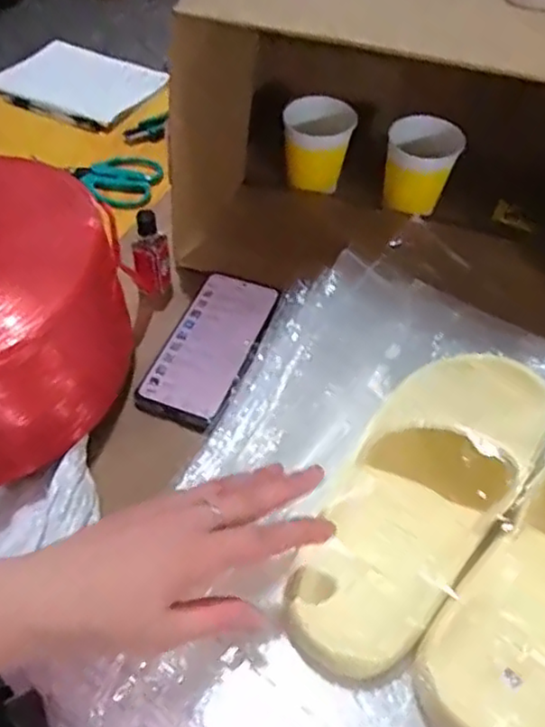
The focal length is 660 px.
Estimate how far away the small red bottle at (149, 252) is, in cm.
60.3
